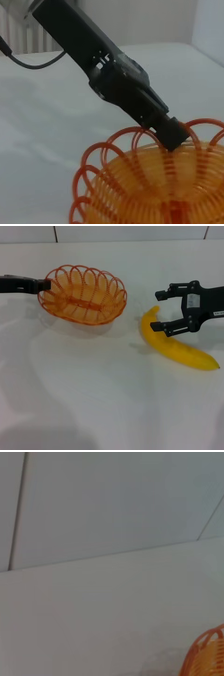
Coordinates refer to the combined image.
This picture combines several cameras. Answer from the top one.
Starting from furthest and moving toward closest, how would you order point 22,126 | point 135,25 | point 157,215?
point 135,25, point 22,126, point 157,215

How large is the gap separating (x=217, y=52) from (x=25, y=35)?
1.026 meters

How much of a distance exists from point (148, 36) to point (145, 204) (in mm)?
809

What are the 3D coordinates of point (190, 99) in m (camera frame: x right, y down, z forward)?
(0.094, -0.014, 0.666)

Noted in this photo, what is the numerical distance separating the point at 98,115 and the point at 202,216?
233mm

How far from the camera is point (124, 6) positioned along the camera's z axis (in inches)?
51.73

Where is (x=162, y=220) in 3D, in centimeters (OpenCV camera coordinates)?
(3.8, 8.1, 40.9)

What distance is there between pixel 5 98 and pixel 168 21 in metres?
0.526

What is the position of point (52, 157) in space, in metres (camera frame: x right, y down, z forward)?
(-0.058, 0.044, 0.526)

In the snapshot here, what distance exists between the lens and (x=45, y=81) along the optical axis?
2.282 ft

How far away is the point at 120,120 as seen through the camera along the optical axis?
23.86 inches

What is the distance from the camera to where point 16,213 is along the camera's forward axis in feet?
1.455

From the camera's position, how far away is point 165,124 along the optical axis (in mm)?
403

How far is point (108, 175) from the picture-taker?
1.355 ft

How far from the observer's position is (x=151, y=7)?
1158mm

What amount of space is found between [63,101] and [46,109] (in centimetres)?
3.1

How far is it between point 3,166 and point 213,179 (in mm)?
200

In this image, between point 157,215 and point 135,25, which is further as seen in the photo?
point 135,25

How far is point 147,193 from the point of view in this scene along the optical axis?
0.425 metres

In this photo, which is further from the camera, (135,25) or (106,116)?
(135,25)

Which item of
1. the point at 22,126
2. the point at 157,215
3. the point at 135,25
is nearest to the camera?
the point at 157,215

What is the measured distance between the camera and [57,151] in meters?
0.538
